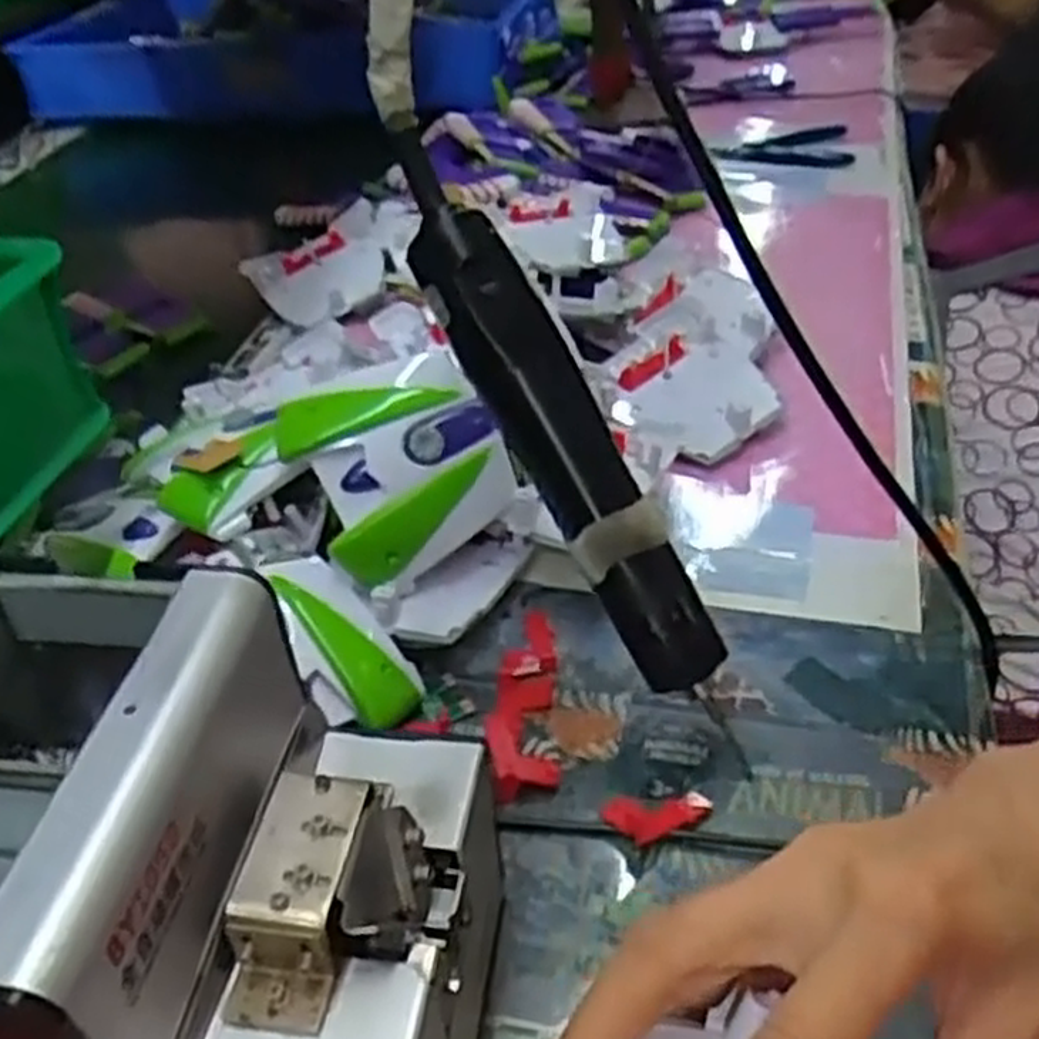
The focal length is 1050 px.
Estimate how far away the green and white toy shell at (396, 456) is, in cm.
47.1
